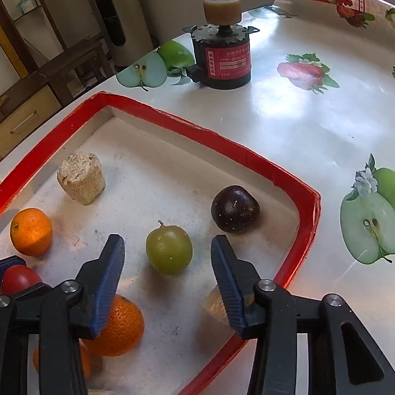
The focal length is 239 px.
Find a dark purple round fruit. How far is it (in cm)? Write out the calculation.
Pixel: (235, 209)
Opposite edges: (217, 226), (251, 195)
Span in the image = √((251 − 217)² + (226 − 195)²) = 46 px
Actual span ≈ 2.6 cm
Depth = focal length × actual span / span in the image = 239 × 2.6 / 46 = 13.5 cm
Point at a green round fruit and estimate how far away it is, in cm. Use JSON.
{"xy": [169, 248], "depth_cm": 12.2}
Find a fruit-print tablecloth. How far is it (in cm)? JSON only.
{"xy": [315, 114], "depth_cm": 18.0}
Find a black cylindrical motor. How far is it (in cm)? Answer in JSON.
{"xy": [221, 61], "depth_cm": 19.8}
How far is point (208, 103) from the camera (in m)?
0.218
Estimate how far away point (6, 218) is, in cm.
18.2
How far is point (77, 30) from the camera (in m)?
1.571
